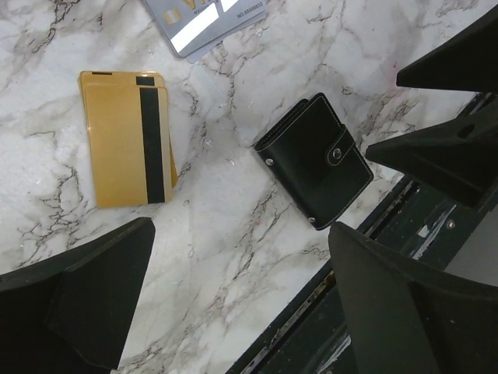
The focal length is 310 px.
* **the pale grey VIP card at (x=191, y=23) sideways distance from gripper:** 3.8 centimeters to the left
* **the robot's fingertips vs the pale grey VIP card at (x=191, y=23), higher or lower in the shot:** lower
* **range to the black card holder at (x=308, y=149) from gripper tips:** 14.4 centimeters
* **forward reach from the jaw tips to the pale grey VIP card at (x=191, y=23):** 15.8 centimeters
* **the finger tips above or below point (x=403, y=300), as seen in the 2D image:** above
